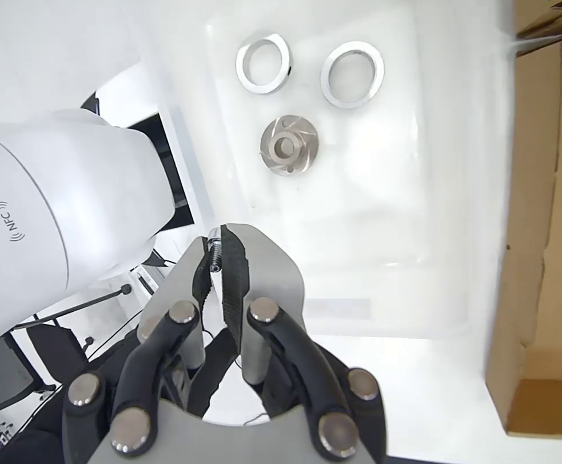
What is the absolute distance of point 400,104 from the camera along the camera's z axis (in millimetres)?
243

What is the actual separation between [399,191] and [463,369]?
22.0 cm

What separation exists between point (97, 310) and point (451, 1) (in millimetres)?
2083

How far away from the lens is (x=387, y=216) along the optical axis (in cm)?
28.0

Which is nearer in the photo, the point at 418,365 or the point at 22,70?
the point at 418,365

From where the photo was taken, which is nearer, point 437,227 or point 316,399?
point 316,399

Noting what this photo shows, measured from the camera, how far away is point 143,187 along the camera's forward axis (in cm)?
35.6

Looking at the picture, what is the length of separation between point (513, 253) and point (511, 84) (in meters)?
0.13

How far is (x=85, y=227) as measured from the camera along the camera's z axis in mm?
271

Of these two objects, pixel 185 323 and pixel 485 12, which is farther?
pixel 485 12

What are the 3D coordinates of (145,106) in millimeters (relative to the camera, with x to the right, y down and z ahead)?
(-365, -336, 695)

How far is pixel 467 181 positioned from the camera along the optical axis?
25.3 cm

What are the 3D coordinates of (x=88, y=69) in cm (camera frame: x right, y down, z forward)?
(-79.8, -68.2, 103.4)

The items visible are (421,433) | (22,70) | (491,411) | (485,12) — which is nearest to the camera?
(485,12)

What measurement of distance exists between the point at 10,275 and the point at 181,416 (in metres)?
0.27

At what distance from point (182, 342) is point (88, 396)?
0.03 meters

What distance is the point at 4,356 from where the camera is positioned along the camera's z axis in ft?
3.90

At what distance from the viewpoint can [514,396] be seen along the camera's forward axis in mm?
242

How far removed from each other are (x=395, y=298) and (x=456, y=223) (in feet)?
0.32

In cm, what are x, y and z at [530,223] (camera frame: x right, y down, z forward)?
(18.7, -0.6, 22.1)

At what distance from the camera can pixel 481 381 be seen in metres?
0.32

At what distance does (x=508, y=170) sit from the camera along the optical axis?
24.3 centimetres

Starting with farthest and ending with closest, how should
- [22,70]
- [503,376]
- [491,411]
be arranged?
[22,70], [491,411], [503,376]
